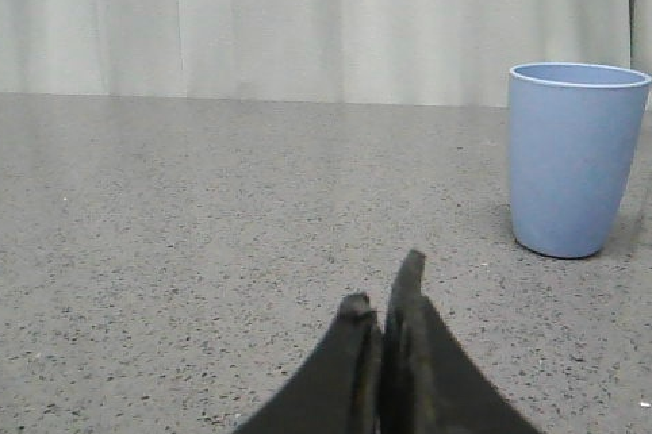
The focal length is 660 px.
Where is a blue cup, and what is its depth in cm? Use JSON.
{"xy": [575, 158], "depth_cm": 36.3}
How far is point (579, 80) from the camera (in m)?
0.41
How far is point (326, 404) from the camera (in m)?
0.08
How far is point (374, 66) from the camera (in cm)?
77.5
